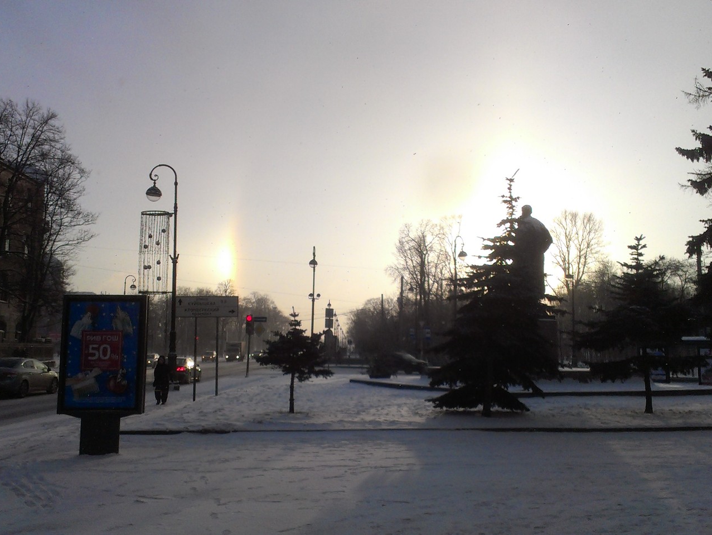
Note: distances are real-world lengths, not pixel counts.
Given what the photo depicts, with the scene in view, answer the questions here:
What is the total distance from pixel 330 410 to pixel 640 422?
8768mm

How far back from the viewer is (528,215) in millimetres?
34611

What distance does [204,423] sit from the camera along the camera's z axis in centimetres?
1544

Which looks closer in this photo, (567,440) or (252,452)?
(252,452)

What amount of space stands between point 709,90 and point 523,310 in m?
11.7

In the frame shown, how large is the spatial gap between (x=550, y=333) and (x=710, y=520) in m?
24.2

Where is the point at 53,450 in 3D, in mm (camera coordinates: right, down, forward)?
(-5449, 3294, 11636)

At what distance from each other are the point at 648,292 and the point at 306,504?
15.2 meters

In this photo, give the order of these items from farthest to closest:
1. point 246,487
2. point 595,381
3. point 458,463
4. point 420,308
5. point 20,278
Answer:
point 420,308
point 20,278
point 595,381
point 458,463
point 246,487

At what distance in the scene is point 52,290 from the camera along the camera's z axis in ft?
159

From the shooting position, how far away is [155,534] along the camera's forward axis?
21.3 ft

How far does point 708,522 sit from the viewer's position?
7020mm

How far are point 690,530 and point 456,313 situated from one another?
12523 millimetres

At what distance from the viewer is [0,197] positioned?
4995 cm

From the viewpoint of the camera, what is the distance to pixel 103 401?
11.2 m

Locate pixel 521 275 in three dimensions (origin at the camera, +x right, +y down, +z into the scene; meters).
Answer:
(4.62, 0.23, 17.93)

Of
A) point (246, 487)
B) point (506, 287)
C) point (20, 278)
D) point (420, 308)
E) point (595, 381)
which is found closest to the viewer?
point (246, 487)

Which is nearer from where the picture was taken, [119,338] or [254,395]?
[119,338]

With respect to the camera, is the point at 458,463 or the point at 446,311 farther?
the point at 446,311

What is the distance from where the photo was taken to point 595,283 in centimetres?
7199

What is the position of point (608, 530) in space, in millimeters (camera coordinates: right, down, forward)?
(2657, 2770, 6768)

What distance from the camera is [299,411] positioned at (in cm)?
1907

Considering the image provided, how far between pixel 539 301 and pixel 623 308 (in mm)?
2436
